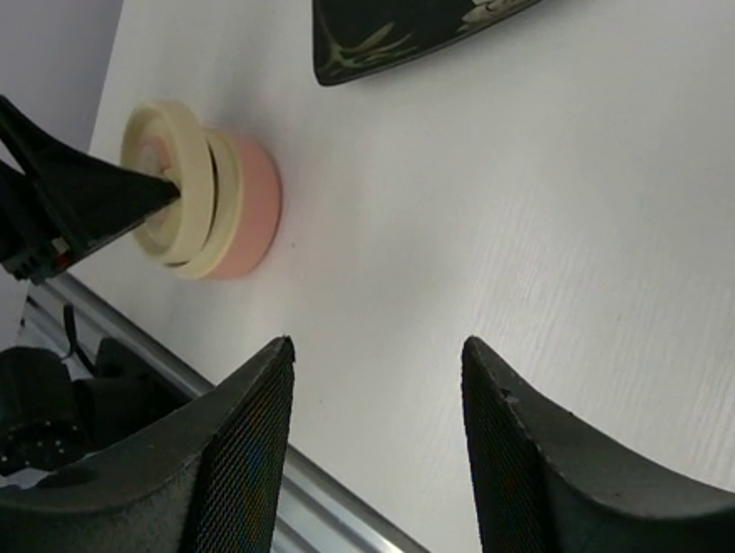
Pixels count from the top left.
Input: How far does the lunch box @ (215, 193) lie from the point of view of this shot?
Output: about 17.9 in
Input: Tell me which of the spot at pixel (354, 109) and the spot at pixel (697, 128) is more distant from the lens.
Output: the spot at pixel (354, 109)
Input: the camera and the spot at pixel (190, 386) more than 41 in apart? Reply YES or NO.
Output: NO
